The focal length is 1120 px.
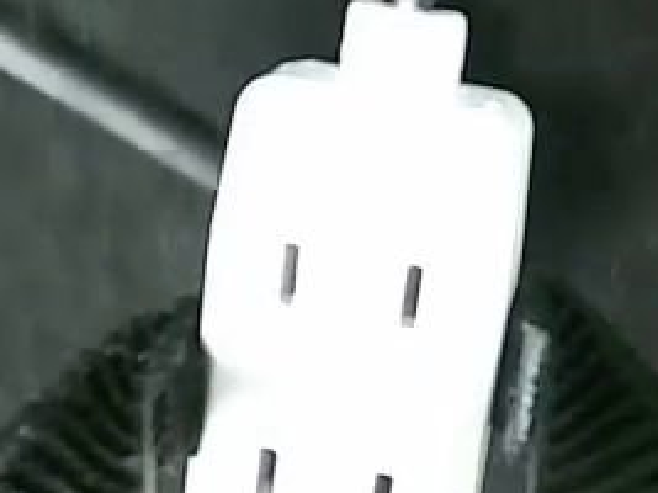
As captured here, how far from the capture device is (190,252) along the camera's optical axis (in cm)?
14.0

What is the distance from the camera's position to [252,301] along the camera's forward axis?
11.7cm

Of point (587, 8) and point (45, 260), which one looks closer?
point (587, 8)

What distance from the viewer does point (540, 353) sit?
0.12 m

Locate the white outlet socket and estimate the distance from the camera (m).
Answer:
(363, 250), 0.113 m

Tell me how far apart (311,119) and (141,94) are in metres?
0.03

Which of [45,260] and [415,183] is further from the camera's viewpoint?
[45,260]

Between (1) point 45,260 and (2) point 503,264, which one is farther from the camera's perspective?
(1) point 45,260

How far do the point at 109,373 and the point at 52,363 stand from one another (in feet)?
0.13

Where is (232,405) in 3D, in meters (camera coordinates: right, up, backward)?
(-0.010, -0.017, -0.121)

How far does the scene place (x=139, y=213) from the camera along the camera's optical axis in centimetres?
13.7

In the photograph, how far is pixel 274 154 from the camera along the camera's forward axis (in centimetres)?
11.2

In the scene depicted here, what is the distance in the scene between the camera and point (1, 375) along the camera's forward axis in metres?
0.15

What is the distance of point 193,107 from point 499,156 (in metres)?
0.04

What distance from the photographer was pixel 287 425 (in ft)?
0.40

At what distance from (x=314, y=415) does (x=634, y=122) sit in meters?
0.05

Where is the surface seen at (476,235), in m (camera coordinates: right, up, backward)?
(0.015, 0.001, -0.110)

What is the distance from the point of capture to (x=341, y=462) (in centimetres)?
12.0
